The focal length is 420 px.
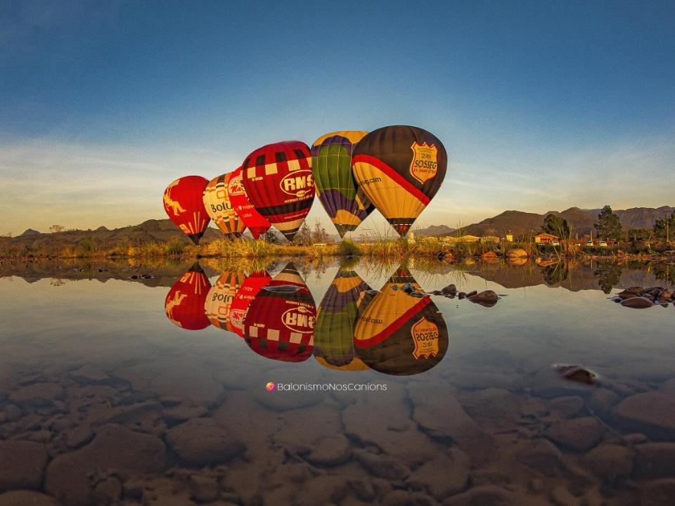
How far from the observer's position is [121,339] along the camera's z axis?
4.53 metres

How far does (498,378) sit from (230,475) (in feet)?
6.75

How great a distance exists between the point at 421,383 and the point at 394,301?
12.1ft

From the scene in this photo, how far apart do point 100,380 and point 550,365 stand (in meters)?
3.50

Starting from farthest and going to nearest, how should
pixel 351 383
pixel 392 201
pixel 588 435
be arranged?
pixel 392 201, pixel 351 383, pixel 588 435

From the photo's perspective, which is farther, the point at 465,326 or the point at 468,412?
the point at 465,326

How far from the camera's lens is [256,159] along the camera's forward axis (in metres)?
21.9

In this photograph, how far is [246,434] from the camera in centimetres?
226

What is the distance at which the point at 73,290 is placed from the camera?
9010mm

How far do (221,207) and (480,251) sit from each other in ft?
51.5

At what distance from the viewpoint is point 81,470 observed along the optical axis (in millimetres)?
1898

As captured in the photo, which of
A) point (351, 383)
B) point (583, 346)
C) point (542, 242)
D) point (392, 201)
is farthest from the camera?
point (542, 242)

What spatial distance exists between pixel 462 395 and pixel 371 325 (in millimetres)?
2240

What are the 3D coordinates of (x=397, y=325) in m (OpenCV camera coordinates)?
(0.70, 0.85, 4.94)

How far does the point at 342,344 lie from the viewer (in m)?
4.16

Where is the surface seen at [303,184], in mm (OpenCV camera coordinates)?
(-1797, -3581, 21973)

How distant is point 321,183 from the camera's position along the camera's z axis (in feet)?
70.7

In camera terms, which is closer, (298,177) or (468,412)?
(468,412)

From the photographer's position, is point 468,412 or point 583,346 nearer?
point 468,412

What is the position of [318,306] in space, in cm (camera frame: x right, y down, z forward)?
(-29, 82, 644)

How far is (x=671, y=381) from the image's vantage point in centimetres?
300

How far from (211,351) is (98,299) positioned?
189 inches

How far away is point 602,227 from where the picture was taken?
4932 cm
